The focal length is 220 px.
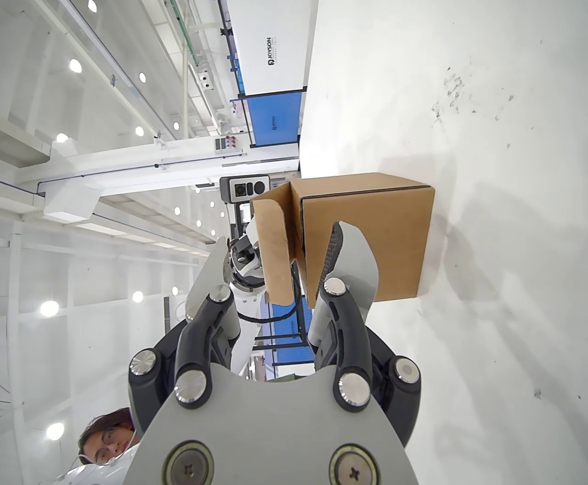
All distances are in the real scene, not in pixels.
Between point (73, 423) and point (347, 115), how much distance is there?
4.92 meters

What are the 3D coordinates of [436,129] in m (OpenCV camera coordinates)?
(0.090, -0.060, 0.124)

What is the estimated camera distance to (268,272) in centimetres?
15.0

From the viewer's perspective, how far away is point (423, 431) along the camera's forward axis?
15.6 cm

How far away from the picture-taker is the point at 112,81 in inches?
136.97

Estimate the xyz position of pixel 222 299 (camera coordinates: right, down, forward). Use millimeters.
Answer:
(-24, 27, 87)

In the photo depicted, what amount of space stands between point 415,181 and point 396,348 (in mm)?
155

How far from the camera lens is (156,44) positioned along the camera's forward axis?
4.12 m

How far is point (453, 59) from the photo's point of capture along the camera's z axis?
0.10 metres

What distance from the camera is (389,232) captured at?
140 mm

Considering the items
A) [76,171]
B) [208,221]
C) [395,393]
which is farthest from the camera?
[208,221]

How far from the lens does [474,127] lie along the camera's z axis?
0.10 metres

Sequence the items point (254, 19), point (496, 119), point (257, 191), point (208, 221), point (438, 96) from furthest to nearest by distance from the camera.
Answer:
1. point (208, 221)
2. point (254, 19)
3. point (257, 191)
4. point (438, 96)
5. point (496, 119)

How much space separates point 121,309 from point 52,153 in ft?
8.94

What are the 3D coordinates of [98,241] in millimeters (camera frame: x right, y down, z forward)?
(-3197, 168, 3724)

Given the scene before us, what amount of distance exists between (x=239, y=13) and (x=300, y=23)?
623 mm

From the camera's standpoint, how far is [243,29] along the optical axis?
221.8cm

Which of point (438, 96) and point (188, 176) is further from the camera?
point (188, 176)

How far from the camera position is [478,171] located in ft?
0.32

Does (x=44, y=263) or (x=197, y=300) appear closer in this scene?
(x=197, y=300)

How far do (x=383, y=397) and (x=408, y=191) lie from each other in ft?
0.36

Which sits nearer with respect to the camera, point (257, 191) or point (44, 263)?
point (257, 191)

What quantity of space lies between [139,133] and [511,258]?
17.956ft
